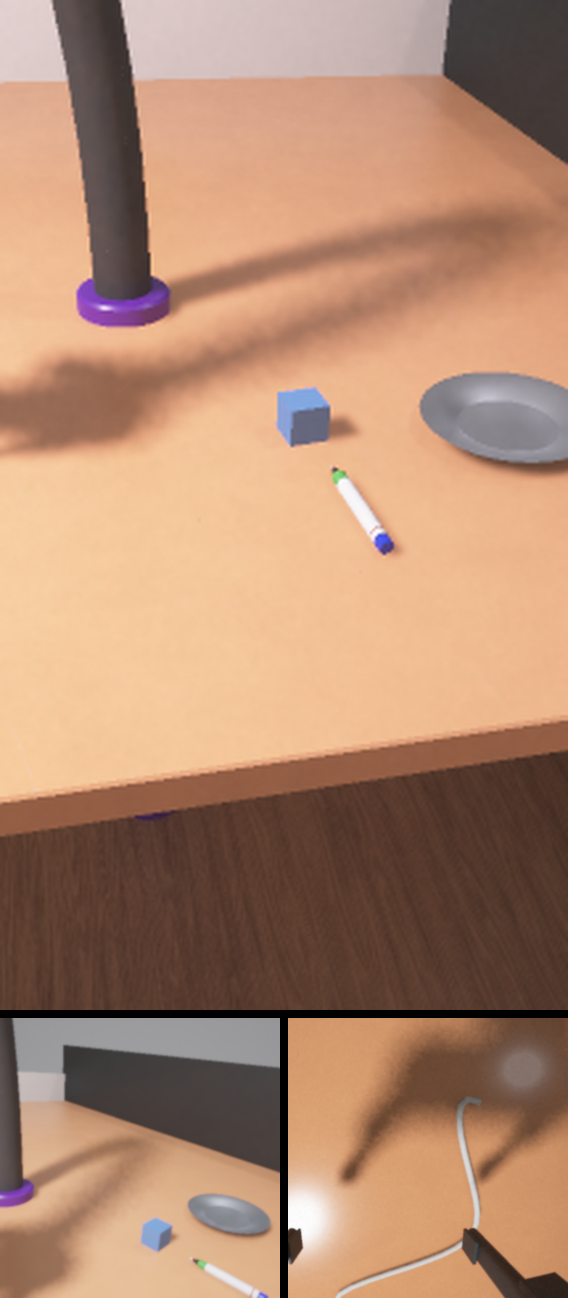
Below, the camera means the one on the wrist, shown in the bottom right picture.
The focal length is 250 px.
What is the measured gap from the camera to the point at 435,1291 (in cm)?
22.7

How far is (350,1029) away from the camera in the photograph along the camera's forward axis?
0.183 metres

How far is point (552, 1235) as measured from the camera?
245mm

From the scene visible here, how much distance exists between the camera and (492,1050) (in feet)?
0.682

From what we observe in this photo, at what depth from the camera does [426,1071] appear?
200 mm

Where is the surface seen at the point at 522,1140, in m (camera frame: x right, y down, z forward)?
(0.088, -0.016, 0.223)

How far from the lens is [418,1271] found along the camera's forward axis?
22.0 cm

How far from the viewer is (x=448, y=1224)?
219mm

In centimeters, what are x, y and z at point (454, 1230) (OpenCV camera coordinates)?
(2.5, 6.5, 22.1)

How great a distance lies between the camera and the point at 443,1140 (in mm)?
209

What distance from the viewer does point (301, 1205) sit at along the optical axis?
0.634 feet
